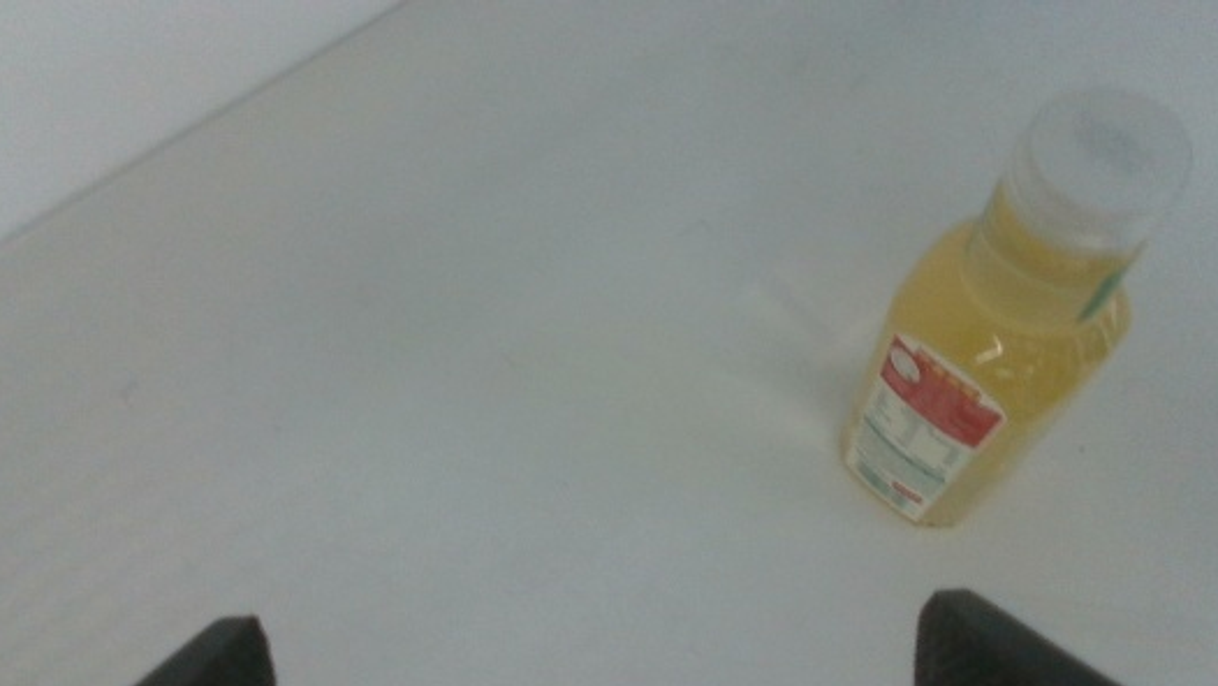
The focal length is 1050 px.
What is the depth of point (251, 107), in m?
0.57
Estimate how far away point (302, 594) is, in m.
0.44
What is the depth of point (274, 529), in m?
0.46
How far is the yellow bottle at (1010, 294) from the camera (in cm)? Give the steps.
Physical size ≈ 5.6 cm
Edge pixels: (940, 238), (1099, 365)
Size in pixels = sqrt((1099 - 940)^2 + (365 - 238)^2) = 203 px
Distance from the camera = focal length * physical size / size in pixels = 1050 * 5.6 / 203 = 29.0 cm
